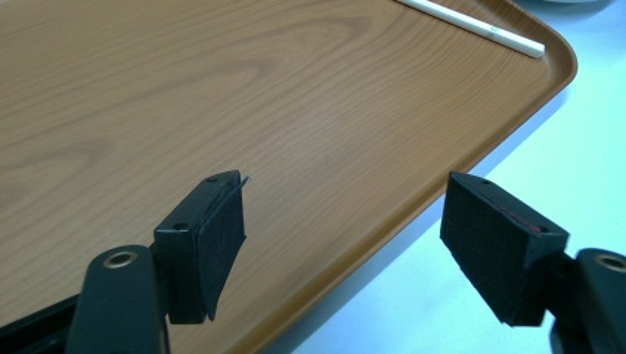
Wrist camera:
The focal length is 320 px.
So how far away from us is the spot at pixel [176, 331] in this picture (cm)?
Close to 12.5 cm.

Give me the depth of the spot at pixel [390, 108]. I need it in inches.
The spot at pixel [390, 108] sits about 7.3 in away.

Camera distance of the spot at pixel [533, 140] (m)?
About 0.187 m from the camera.

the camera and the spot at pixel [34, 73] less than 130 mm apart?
No

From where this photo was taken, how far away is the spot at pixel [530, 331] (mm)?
Roughly 140 mm from the viewpoint.

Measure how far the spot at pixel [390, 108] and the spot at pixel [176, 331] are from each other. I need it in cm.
~15.3 cm

